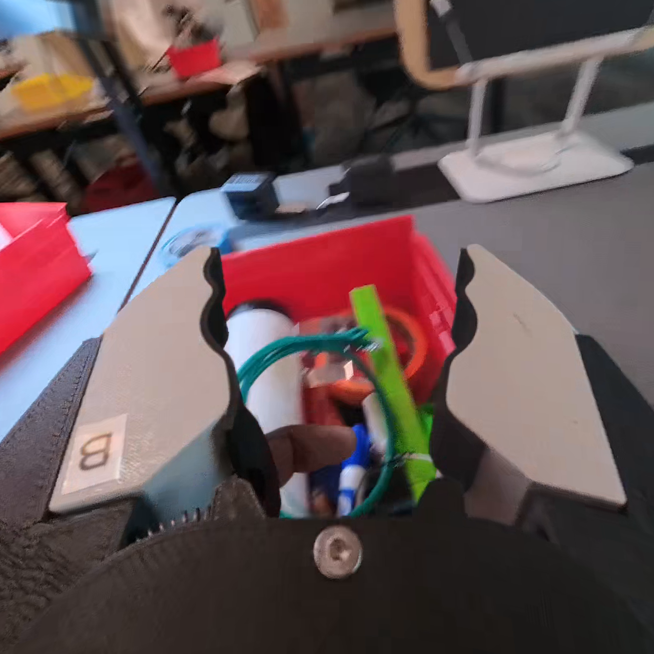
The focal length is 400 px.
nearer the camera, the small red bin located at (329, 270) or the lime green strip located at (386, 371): The lime green strip.
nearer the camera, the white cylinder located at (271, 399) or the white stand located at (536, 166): The white cylinder.
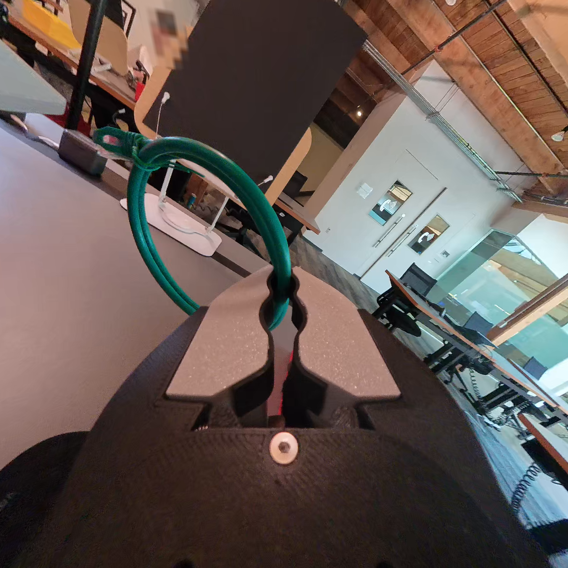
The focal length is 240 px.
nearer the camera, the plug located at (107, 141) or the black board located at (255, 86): The plug.
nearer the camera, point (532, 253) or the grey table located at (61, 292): The grey table located at (61, 292).
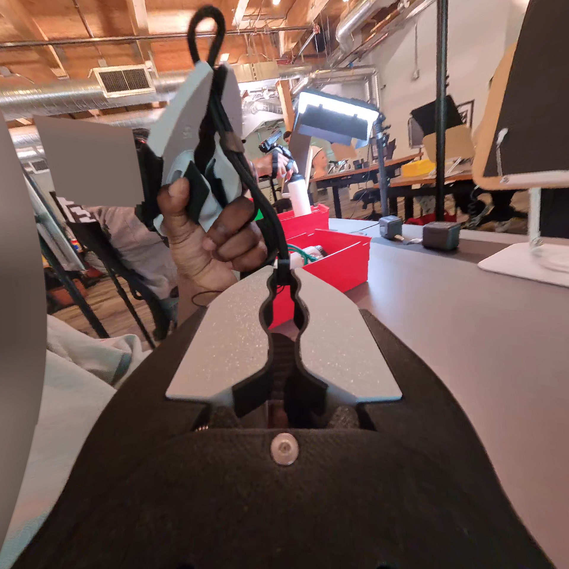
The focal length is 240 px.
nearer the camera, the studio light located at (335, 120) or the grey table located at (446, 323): The grey table.
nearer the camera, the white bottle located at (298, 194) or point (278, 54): The white bottle located at (298, 194).
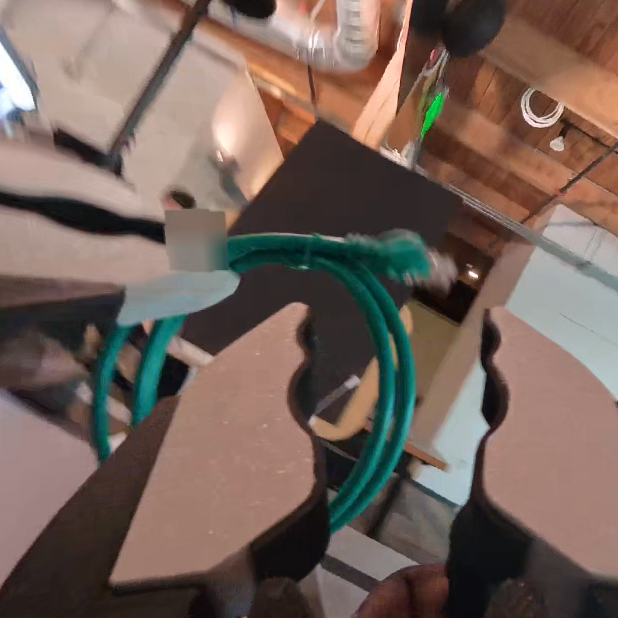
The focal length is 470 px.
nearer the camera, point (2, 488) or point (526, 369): Point (526, 369).
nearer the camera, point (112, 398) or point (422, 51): Point (112, 398).
